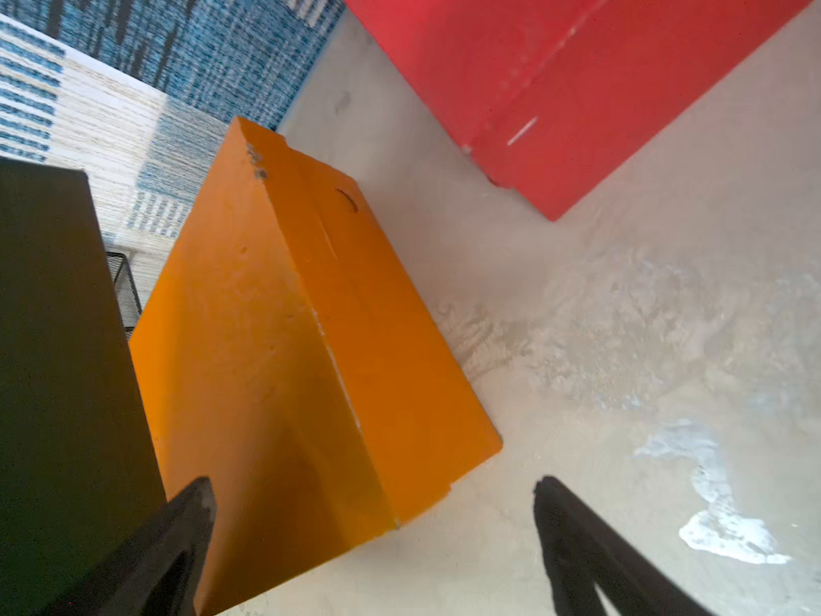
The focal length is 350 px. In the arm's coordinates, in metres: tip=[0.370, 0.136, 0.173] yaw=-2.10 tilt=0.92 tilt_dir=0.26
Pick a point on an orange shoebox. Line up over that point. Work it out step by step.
Orange shoebox: at (310, 399)
Going straight down, the gripper lands at: (551, 425)
Error right in the picture ≈ -0.071 m
Error up in the picture ≈ 0.018 m
Picture right, in the arm's axes = (cos(yaw), sin(yaw)) = (cos(-2.10), sin(-2.10)) = (-0.505, -0.863)
Picture up, in the arm's axes = (-sin(yaw), cos(yaw)) = (0.863, -0.505)
Move = error right × picture right + error up × picture up = -0.071 × (-0.505, -0.863) + 0.018 × (0.863, -0.505) = (0.051, 0.052) m
Target = tip + move = (0.370, 0.136) + (0.051, 0.052) = (0.421, 0.188) m
Length of the move = √(0.051² + 0.052²) = 0.073 m
Lined up already (within 0.02 m)? 0.073 ≥ 0.02, so no
